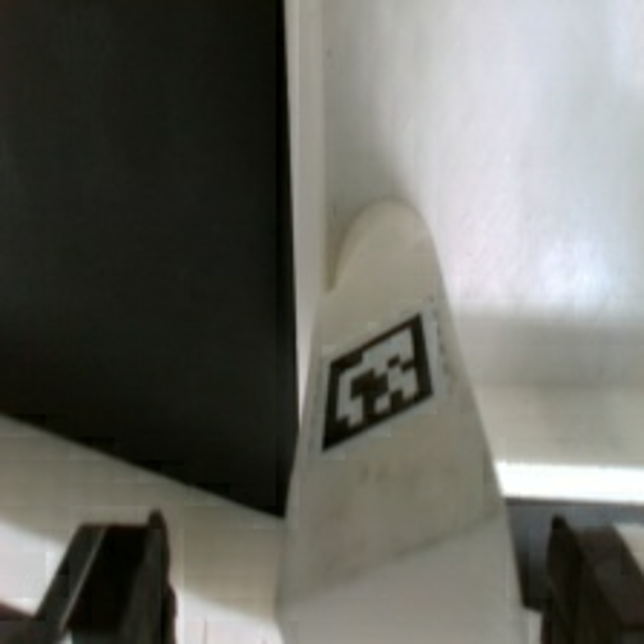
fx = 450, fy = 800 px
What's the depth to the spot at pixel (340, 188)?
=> approx. 14.1 cm
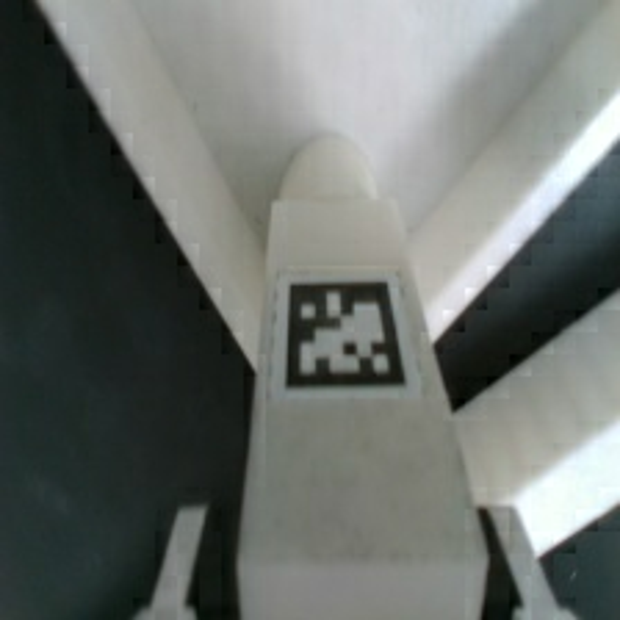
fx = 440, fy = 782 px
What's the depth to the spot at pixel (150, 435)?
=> approx. 16.4 cm
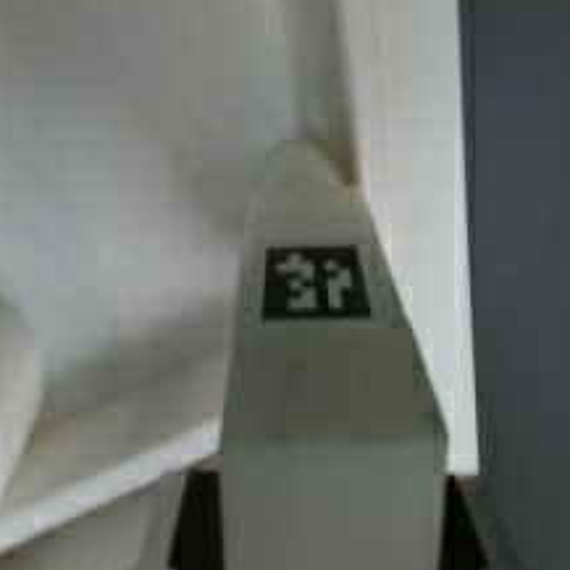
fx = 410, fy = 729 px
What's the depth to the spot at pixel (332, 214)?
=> approx. 10.4 cm
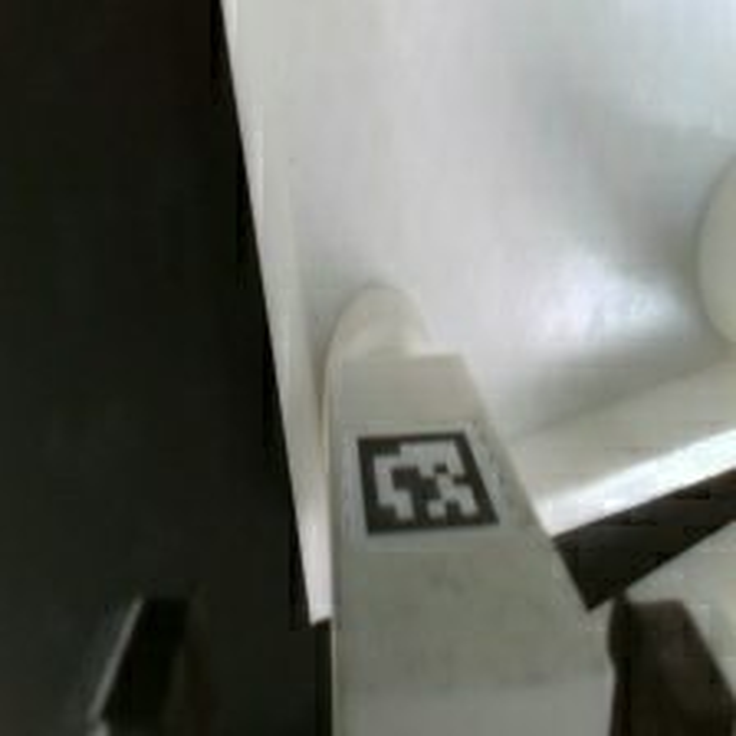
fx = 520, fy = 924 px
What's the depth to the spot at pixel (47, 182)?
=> approx. 14.4 cm
